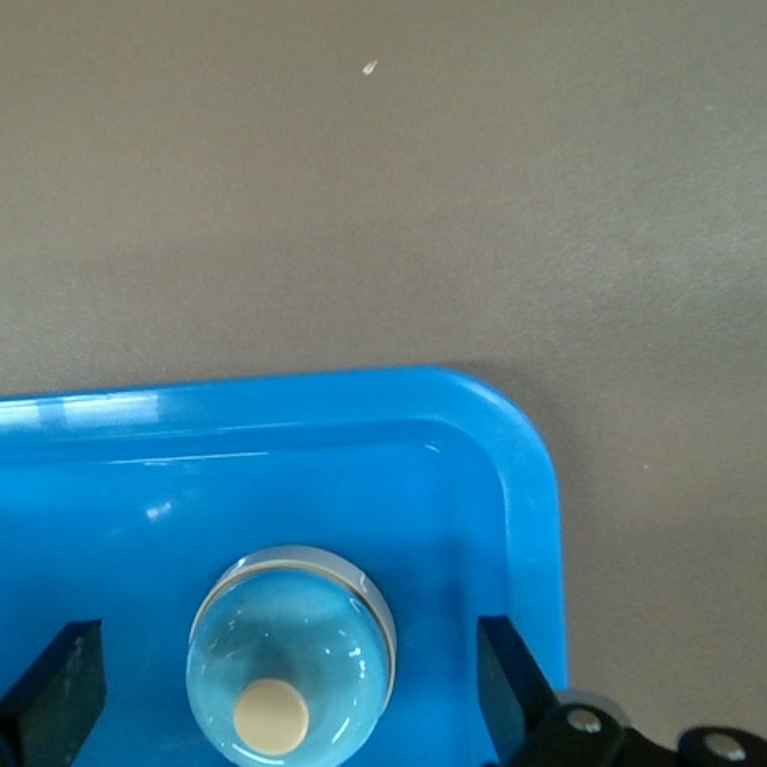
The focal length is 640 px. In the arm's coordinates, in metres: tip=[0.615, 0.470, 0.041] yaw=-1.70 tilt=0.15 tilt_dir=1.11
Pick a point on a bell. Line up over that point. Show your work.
Bell: pixel (290, 664)
Where the gripper would land: (294, 617)
Offset right in the picture ~ -0.001 m
Offset up in the picture ~ -0.011 m
Picture right, in the arm's axes = (cos(yaw), sin(yaw)) = (cos(-1.70), sin(-1.70)) = (-0.129, -0.992)
Picture up, in the arm's axes = (-sin(yaw), cos(yaw)) = (0.992, -0.129)
Move = offset right * picture right + offset up * picture up = -0.001 * (-0.129, -0.992) + (-0.011) * (0.992, -0.129) = (-0.011, 0.002) m
Goal = tip + move = (0.615, 0.470) + (-0.011, 0.002) = (0.604, 0.472) m
Distance to move = sqrt((-0.011)**2 + 0.002**2) = 0.011 m
Lined up before the move (within 0.02 m)? 0.011 < 0.02, so yes
